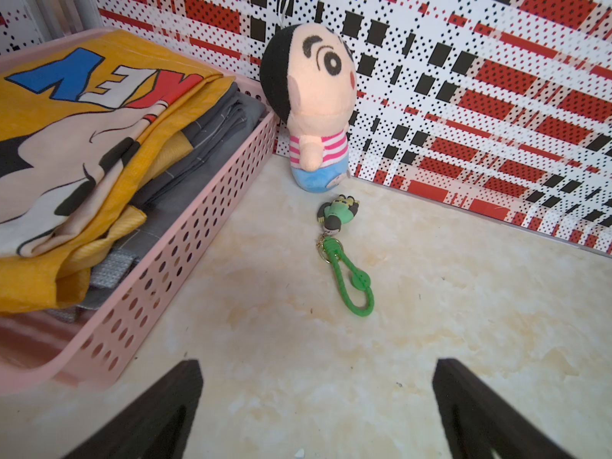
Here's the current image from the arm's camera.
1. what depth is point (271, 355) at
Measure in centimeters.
22.9 cm
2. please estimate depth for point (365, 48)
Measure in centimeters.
31.4 cm
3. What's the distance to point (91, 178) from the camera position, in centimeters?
18.5 cm
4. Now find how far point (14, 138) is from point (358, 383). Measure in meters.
0.343 m
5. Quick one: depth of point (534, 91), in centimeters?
31.1 cm
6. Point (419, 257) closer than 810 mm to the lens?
yes
